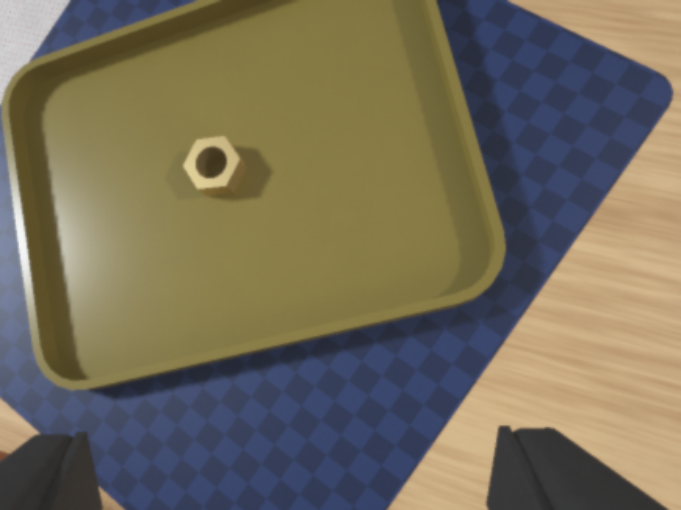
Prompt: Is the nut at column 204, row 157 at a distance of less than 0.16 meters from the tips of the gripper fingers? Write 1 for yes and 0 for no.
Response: 0

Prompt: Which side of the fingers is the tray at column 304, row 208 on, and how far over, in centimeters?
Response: right by 1.1 centimeters

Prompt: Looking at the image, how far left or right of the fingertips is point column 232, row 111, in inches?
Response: left by 1.4 inches

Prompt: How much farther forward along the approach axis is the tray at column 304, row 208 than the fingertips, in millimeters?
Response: approx. 275 millimeters

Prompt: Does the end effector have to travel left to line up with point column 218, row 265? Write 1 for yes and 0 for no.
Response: 1

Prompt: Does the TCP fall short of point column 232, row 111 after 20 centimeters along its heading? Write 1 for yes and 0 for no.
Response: 1

